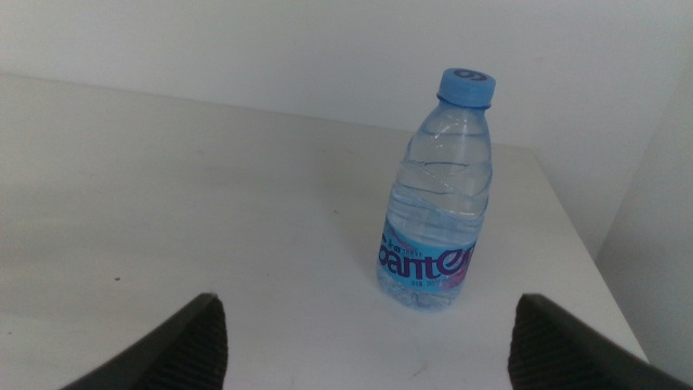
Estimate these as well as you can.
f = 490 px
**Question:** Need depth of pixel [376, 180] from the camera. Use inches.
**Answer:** 20.3 inches

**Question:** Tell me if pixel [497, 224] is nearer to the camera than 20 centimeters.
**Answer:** No

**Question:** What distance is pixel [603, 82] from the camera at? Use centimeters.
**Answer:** 58.4 centimeters

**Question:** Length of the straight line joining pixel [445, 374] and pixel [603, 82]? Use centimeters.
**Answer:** 44.9 centimeters

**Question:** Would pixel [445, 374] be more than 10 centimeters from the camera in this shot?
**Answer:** Yes

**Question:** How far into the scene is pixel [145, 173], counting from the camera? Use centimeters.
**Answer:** 46.5 centimeters

